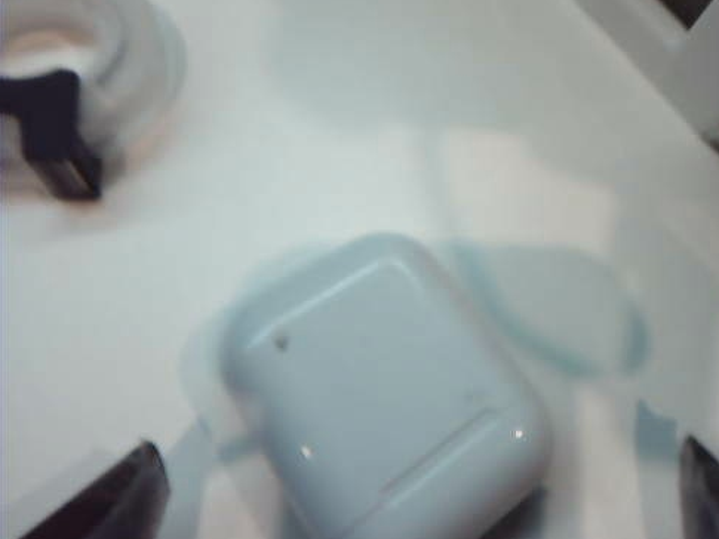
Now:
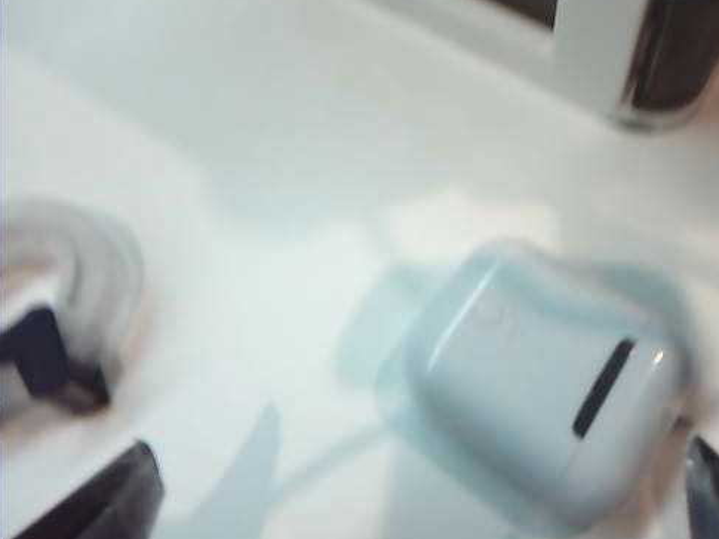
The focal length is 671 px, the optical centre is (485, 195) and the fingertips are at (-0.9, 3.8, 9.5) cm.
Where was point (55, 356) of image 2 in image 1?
[63, 129]
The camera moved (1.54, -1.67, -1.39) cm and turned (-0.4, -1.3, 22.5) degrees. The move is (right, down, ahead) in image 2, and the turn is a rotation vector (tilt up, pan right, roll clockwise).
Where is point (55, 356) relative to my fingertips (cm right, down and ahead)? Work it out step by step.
Same point in image 1: (63, 129)
Lens distortion: small
Corrected for the turn = (63, 129) rotated by (0.4, 1.3, -22.5) degrees = (90, 287)
Disparity in y = 287 − 356 = -69 px
Pixels from centre = 287 − 195 = 92 px
Depth = (focal length × move down − pixels from centre × move ahead) ÷ disparity = (671 × (-1.67) − 92 × (-1.39)) ÷ (-69) = (-1120.57 − (-127.88)) ÷ (-69) = -992.69 ÷ (-69) = 14.4 cm
Right of the camera = (x − centre x) × depth ÷ focal length = (55 − 485) × 14.4 ÷ 671 = -9.2 cm
Down from the camera = (y − centre y) × depth ÷ focal length = (356 − 195) × 14.4 ÷ 671 = 3.5 cm
Offset = (right, down, depth) − fingertips = (-9.2, 3.5, 14.4) − (-0.9, 3.8, 9.5) = (-8.3, -0.3, 4.9) cm
If I closed now, would that point be between the fingertips? no
